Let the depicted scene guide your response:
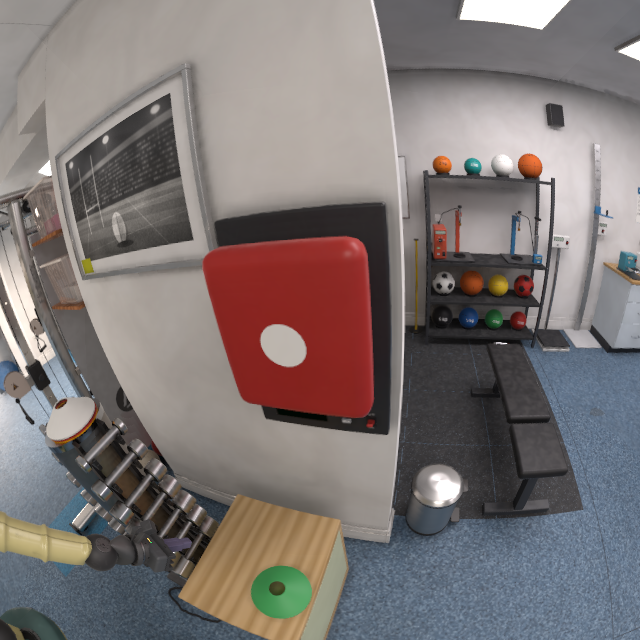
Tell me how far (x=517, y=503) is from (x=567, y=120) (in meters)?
3.27

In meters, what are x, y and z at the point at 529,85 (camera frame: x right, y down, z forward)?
(1.992, -2.230, 1.712)

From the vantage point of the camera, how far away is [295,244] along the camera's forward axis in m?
0.51

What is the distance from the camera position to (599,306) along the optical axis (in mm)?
2307

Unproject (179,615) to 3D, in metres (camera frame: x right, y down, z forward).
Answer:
(-0.705, 1.482, 0.848)

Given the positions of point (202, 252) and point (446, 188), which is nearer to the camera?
point (202, 252)

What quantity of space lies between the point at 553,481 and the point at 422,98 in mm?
3234

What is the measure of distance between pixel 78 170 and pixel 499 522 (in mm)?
2517

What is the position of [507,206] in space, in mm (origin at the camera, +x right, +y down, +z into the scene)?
(1828, -1106, 2375)

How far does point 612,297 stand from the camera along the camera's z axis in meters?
2.04

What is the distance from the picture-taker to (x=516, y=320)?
2.56m

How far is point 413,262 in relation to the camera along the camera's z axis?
2.95m

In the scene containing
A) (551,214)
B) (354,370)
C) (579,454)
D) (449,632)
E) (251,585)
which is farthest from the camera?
(551,214)

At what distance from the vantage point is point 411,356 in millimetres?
2727

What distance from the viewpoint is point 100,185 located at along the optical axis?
0.74 meters

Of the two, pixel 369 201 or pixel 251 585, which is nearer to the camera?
pixel 369 201

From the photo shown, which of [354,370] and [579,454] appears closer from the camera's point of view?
[354,370]

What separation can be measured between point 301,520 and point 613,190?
384.4 centimetres

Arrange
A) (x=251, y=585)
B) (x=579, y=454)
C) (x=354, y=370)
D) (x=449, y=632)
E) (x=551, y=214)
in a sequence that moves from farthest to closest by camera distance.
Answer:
(x=551, y=214), (x=579, y=454), (x=449, y=632), (x=251, y=585), (x=354, y=370)

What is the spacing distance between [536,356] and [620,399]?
98.5 cm

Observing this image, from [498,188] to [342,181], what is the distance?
261.4cm

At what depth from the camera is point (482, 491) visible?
1.37 metres

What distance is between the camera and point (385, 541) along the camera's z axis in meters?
1.22
